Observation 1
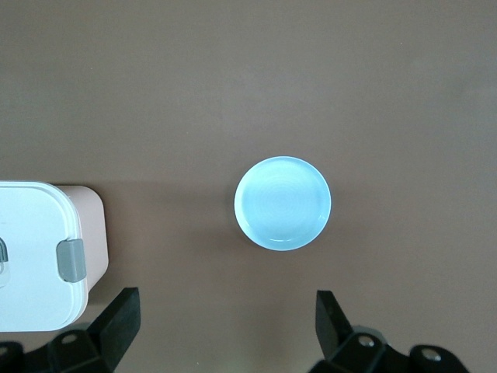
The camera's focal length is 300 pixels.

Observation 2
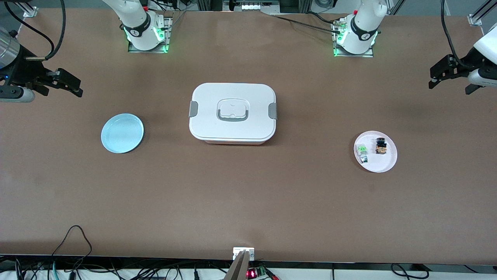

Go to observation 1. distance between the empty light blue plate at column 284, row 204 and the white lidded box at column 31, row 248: 42.5 cm.
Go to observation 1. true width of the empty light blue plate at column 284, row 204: 18.6 cm.
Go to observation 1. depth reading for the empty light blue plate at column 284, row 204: 59.1 cm.
